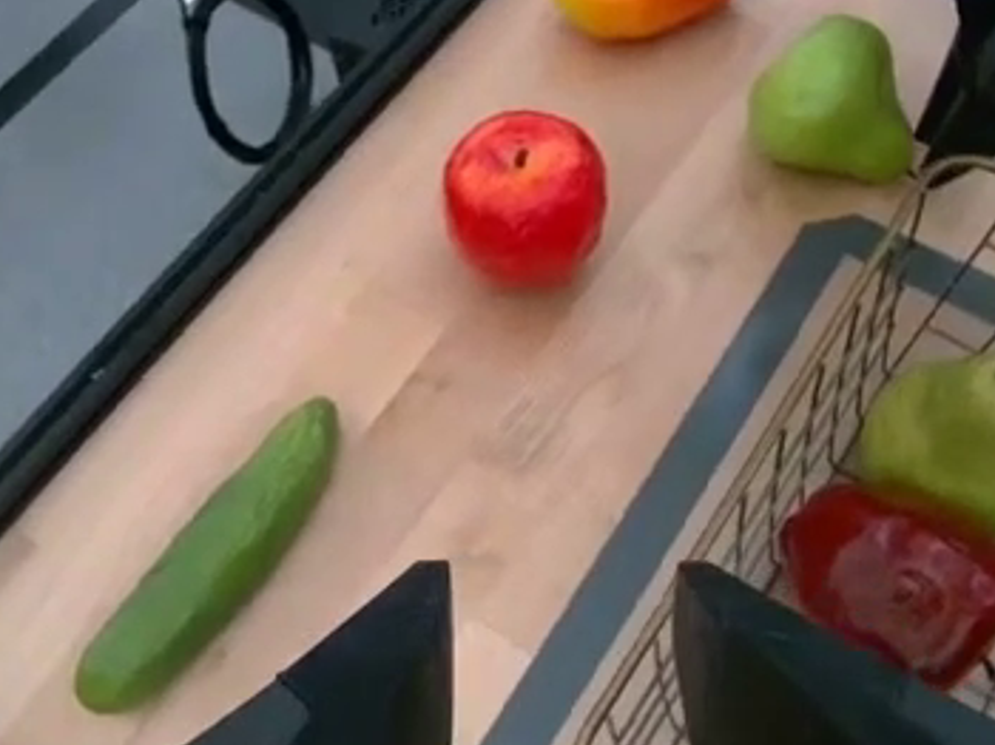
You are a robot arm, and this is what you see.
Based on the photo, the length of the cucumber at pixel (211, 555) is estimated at 0.159 m.
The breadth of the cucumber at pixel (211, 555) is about 0.043 m.
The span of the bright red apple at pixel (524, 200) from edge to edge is 0.074 m.
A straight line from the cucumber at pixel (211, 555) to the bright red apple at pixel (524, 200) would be 0.206 m long.
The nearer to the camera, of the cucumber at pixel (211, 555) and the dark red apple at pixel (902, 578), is the dark red apple.
